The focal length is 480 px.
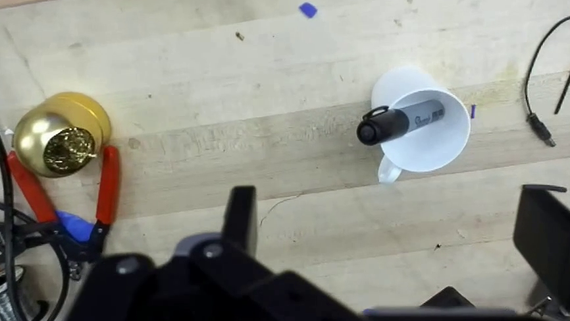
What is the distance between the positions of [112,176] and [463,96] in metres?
0.354

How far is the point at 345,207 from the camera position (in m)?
0.514

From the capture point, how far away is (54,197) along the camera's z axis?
0.516 meters

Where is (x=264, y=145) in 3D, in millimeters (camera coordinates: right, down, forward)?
(-21, -15, 485)

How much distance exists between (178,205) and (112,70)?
0.154 m

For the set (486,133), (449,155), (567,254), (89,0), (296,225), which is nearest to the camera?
(567,254)

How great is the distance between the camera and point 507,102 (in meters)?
0.458

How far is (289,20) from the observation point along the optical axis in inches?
16.93

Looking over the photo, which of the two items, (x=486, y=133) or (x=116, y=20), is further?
(x=486, y=133)

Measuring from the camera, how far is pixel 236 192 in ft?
0.487

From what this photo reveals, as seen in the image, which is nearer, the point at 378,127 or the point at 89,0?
the point at 378,127

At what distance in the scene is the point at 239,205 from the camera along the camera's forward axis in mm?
138

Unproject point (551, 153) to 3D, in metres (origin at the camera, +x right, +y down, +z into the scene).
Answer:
(0.269, -0.007, 0.481)

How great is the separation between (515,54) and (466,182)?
13.7 centimetres

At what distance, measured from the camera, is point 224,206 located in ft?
1.697

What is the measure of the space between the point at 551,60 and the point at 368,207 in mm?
225

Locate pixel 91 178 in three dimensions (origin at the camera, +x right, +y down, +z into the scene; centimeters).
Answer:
(-20.0, 1.9, 50.6)

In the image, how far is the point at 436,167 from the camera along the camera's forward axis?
0.400 metres

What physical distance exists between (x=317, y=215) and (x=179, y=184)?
14.9 centimetres

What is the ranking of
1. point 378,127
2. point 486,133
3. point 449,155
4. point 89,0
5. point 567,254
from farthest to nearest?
point 486,133, point 89,0, point 449,155, point 378,127, point 567,254

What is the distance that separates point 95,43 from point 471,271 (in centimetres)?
46.3

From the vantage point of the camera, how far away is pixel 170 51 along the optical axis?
44.5 cm

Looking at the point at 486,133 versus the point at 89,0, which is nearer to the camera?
the point at 89,0
